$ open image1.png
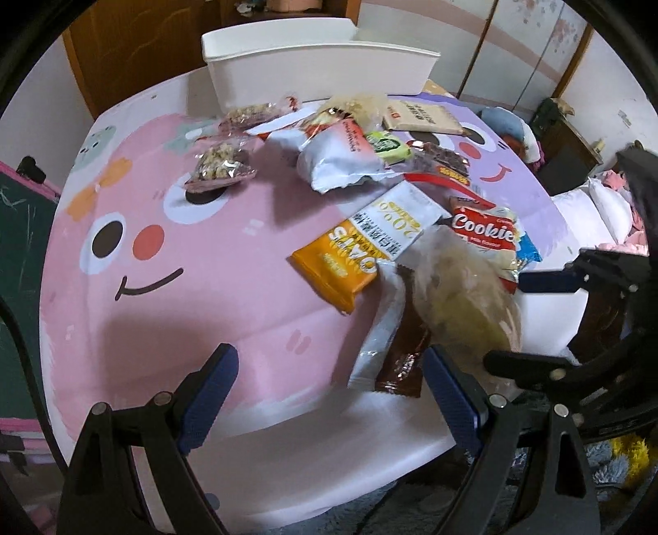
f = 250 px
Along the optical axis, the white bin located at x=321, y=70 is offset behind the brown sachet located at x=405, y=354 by 7.6 centimetres.
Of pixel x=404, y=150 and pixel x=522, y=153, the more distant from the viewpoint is pixel x=522, y=153.
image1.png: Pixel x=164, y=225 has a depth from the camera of 17.5 centimetres.
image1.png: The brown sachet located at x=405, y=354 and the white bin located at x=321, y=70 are 29.6 centimetres apart.
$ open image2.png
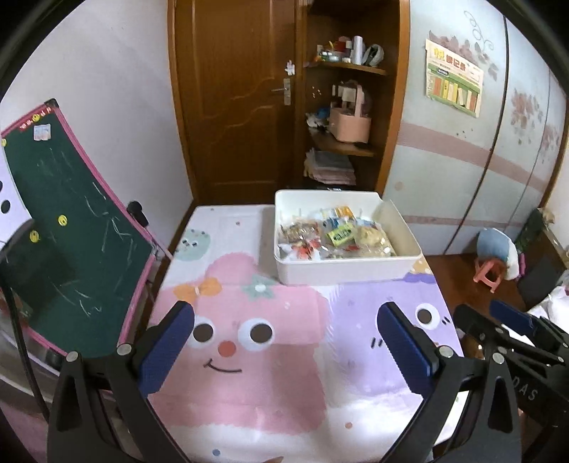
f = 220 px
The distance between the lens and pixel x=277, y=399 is 28.3 centimetres.
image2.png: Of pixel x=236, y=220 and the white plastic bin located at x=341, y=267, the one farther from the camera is pixel x=236, y=220.
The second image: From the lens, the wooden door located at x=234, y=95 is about 119.9 centimetres away.
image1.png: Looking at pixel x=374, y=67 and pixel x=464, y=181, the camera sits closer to pixel x=464, y=181.
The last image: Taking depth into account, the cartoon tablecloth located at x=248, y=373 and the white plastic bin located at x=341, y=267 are 25.4 centimetres apart.
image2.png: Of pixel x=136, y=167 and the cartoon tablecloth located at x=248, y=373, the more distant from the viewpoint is pixel x=136, y=167.
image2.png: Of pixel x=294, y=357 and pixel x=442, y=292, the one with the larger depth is pixel x=442, y=292.
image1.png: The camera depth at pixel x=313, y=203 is 19.1 centimetres.
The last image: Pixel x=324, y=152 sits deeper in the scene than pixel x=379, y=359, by 103.3 centimetres.
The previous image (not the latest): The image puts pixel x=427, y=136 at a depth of 24.9 centimetres.
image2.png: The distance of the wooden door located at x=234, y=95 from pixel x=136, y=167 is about 78.7 centimetres.
